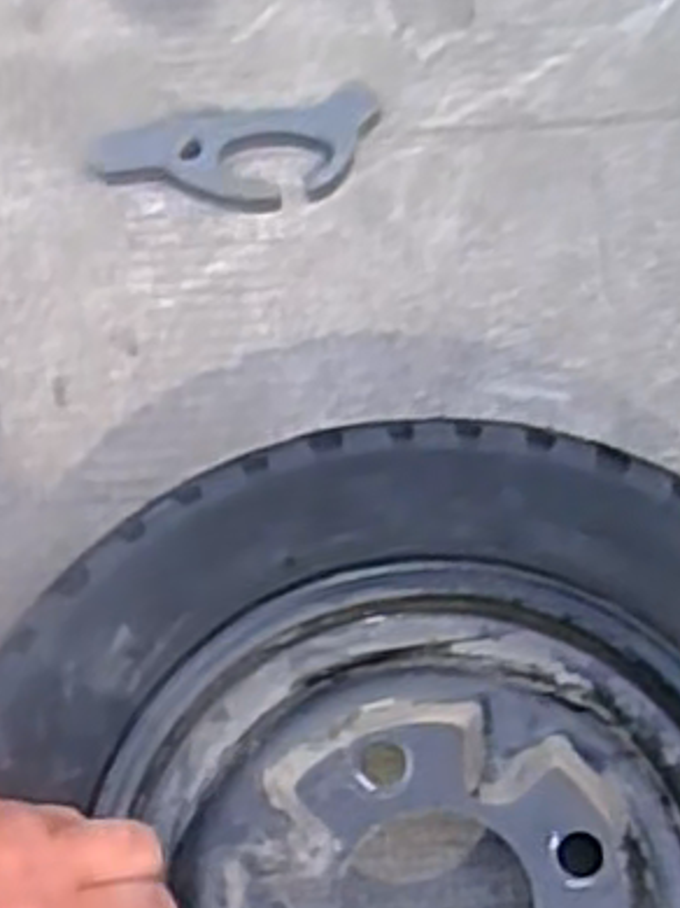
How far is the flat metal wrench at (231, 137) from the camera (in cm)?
60.4
